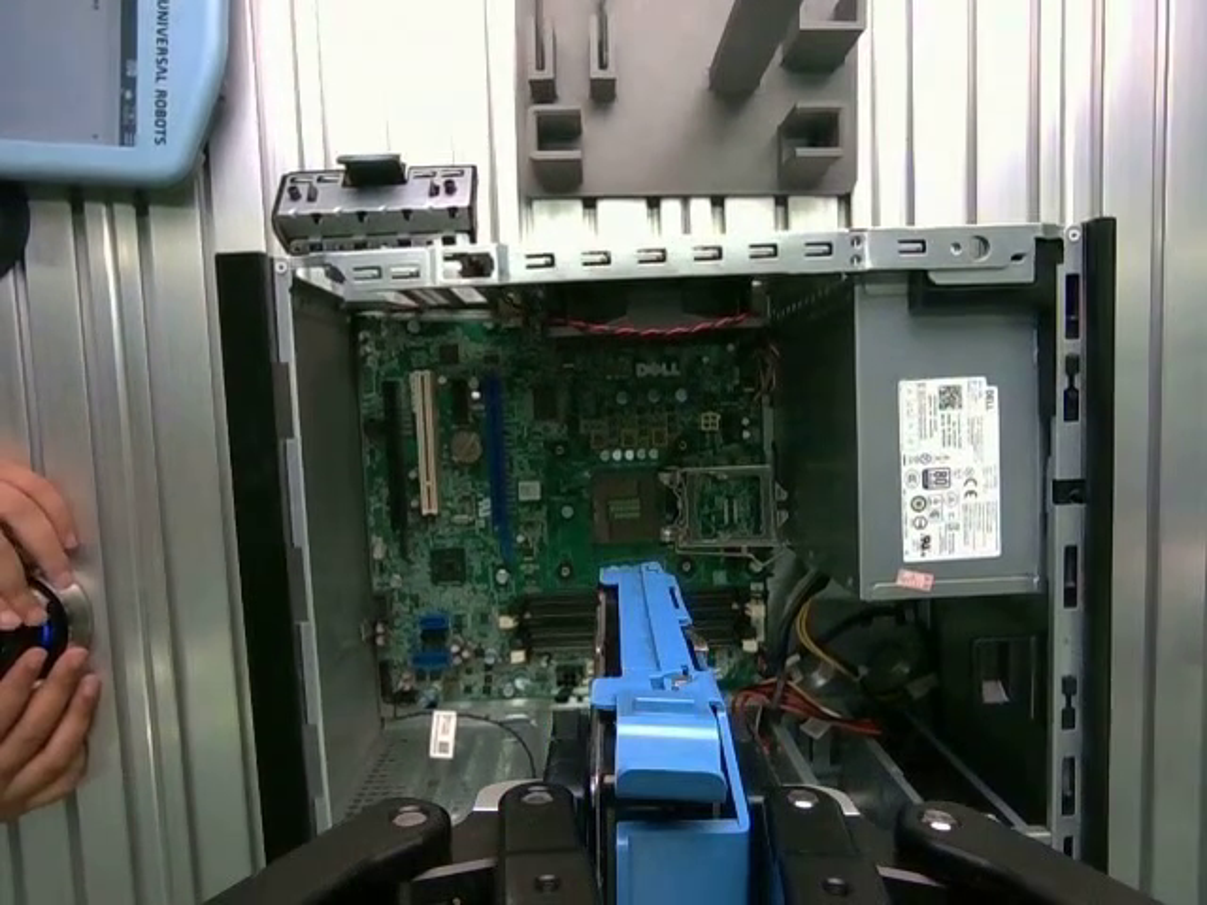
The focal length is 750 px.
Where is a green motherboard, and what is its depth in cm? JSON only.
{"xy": [534, 460], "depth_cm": 45.3}
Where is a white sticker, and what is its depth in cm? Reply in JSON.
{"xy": [949, 415], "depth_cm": 31.4}
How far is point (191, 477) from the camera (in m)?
0.471
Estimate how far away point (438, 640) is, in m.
0.456
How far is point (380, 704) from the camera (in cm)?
46.4
